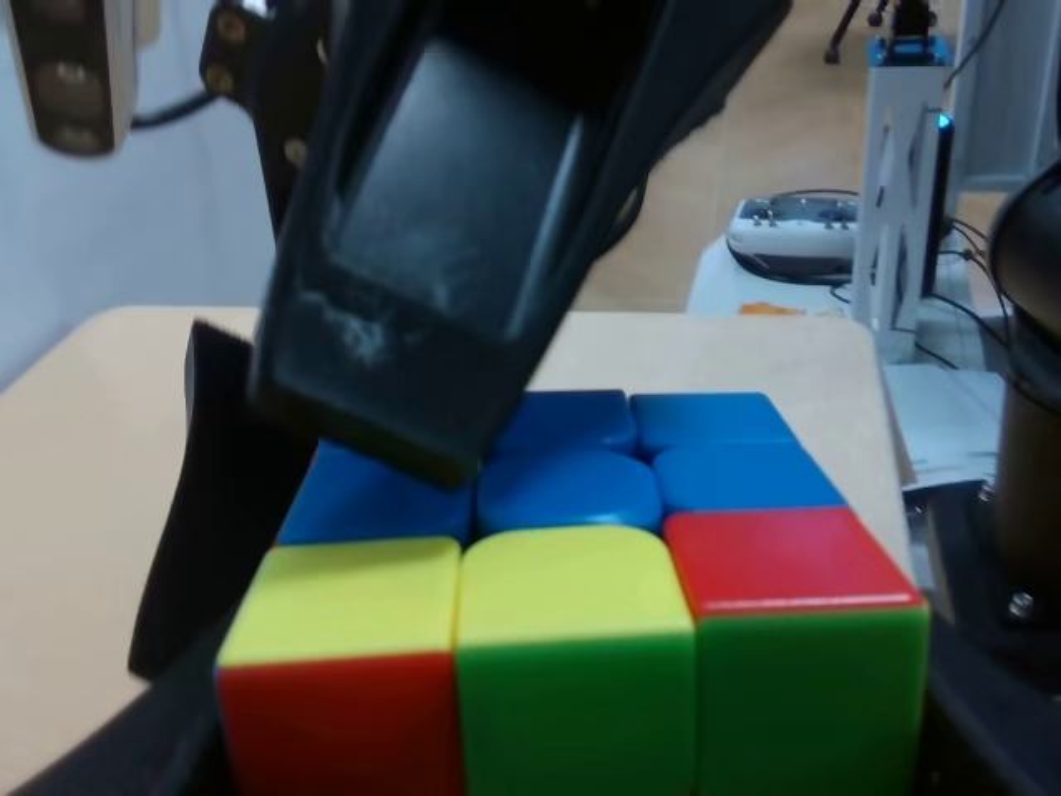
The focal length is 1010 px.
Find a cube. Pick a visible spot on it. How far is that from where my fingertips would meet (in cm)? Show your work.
Where the fingertips would meet: at (566, 634), depth ≈ 12.0 cm
Cube: at (576, 650), depth ≈ 7.1 cm
Forward = object depth - fingertip depth = 7.1 - 12.0 = -4.9 cm
Right of the fingertips ≈ -0.1 cm
Down from the fingertips ≈ -1.0 cm
Total distance = √(forward² + right² + down²) = √((-4.9)² + (-0.1)² + (-1.0)²) = 5.0 cm
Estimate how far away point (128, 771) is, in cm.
6.7
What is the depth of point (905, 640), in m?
0.07
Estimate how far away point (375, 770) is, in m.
0.08
